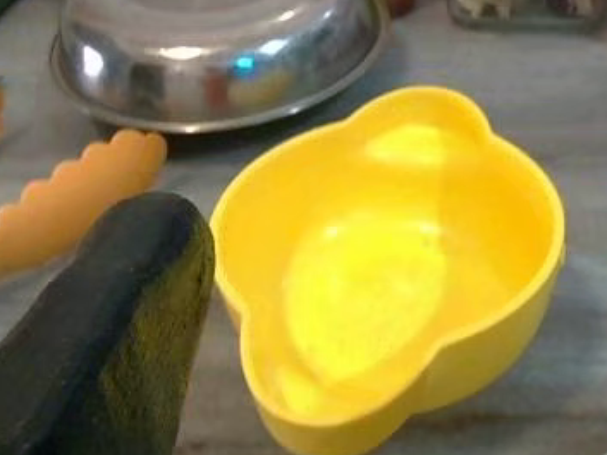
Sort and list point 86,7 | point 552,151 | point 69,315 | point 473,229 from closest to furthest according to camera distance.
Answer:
point 69,315, point 473,229, point 552,151, point 86,7

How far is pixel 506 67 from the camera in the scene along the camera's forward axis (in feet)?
1.21

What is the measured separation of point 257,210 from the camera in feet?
0.78

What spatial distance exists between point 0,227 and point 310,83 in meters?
0.15

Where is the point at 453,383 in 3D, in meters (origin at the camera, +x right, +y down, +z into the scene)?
(0.040, 0.042, 0.186)

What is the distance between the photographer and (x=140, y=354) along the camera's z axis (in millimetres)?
75

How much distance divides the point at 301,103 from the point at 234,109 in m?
0.03

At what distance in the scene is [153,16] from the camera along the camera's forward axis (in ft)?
1.12

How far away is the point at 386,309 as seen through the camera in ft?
0.79

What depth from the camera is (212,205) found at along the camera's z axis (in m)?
0.31

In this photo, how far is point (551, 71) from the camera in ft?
1.19

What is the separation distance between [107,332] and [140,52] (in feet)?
0.93

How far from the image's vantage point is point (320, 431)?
0.16 m

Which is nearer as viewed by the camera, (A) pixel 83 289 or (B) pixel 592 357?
(A) pixel 83 289

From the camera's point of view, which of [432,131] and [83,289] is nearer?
[83,289]

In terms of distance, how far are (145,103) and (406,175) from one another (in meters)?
0.14

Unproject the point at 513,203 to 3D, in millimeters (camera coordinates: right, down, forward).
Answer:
(69, -8, 223)

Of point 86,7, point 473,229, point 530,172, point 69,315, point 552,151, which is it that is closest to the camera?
point 69,315

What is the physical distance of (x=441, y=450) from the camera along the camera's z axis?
0.21m

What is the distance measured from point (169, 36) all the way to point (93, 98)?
0.157 feet

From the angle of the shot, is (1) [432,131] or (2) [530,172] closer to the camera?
(2) [530,172]

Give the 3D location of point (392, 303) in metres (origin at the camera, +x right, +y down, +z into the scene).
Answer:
(0.031, 0.026, 0.241)

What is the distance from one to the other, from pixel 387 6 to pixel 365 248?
22.3 centimetres
